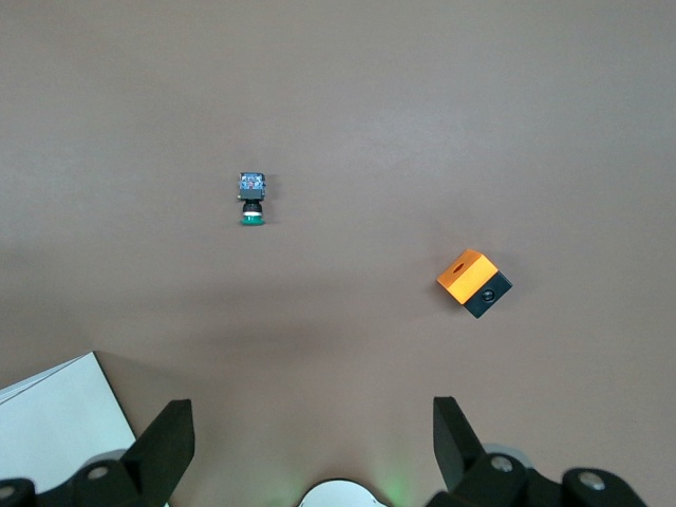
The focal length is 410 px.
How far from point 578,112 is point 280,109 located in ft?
1.502

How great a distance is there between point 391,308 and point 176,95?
0.479m

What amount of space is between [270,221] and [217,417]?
35.6 cm

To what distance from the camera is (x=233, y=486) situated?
2.379 ft

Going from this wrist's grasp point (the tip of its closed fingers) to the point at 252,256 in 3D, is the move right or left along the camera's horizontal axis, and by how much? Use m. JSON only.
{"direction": "left", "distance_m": 0.131}

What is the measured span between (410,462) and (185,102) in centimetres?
70.6

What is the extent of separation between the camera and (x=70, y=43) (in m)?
0.626

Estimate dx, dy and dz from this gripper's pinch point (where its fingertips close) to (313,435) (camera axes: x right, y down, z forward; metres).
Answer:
(-0.036, 0.254, 0.544)

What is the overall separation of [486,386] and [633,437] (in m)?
0.271

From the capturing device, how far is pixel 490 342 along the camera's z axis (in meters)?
0.676

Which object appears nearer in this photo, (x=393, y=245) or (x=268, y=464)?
(x=393, y=245)

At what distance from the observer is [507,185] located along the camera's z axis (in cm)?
63.9

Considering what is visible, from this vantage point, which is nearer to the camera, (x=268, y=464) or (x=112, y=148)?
(x=112, y=148)

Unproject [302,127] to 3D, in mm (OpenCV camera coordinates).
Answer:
(-59, -199, 635)

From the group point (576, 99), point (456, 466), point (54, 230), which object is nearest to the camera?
point (456, 466)

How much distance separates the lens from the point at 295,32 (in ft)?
2.017

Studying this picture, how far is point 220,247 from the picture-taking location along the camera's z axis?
2.182 feet

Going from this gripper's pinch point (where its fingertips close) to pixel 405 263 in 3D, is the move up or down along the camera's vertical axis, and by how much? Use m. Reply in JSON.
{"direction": "up", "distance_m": 0.046}

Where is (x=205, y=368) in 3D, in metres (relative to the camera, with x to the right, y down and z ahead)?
(-0.230, 0.193, 0.695)

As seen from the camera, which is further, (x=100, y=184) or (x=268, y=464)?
(x=268, y=464)

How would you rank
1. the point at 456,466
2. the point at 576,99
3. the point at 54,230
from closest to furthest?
the point at 456,466
the point at 576,99
the point at 54,230

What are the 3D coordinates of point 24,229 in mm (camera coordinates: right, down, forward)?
(-521, -42, 669)

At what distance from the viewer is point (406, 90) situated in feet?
2.045

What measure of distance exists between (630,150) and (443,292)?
36.1 cm

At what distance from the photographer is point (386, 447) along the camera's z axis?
70.8 centimetres

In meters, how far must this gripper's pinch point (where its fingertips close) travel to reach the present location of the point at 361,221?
0.505

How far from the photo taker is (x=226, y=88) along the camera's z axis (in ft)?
2.066
